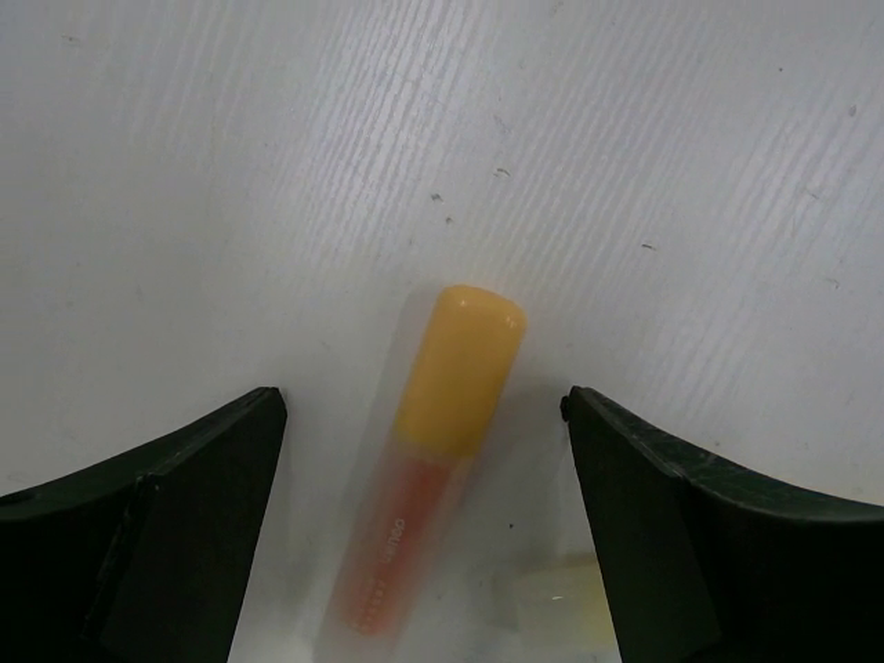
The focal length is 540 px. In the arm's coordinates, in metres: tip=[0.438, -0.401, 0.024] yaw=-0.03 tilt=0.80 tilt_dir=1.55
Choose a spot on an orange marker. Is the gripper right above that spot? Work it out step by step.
Orange marker: at (474, 332)
Where the gripper would land: (424, 398)
Gap right in the picture ≈ 0.012 m
Gap up in the picture ≈ 0.019 m
Picture right, in the arm's axes = (cos(yaw), sin(yaw)) = (cos(-0.03), sin(-0.03)) = (1.000, -0.030)
Picture up, in the arm's axes = (-sin(yaw), cos(yaw)) = (0.030, 1.000)
Move = gap right * picture right + gap up * picture up = 0.012 * (1.000, -0.030) + 0.019 * (0.030, 1.000) = (0.013, 0.019) m
New position = tip + move = (0.438, -0.401) + (0.013, 0.019) = (0.451, -0.382) m
Length of the move = sqrt(0.013^2 + 0.019^2) = 0.023 m
Lined up (within 0.02 m)? 0.023 >= 0.02, so no
